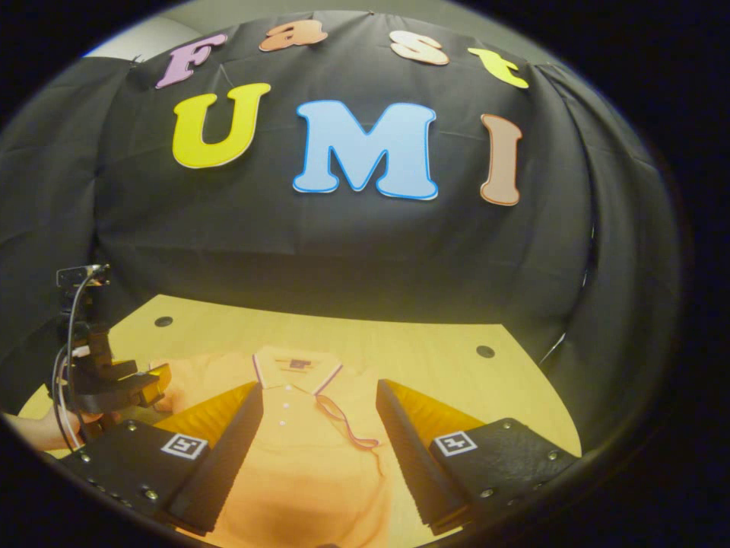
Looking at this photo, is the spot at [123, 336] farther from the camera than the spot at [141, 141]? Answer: no
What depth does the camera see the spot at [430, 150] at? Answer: around 51.8 centimetres
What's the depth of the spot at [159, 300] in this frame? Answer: around 53.2 centimetres
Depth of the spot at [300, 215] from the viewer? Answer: around 55.4 centimetres
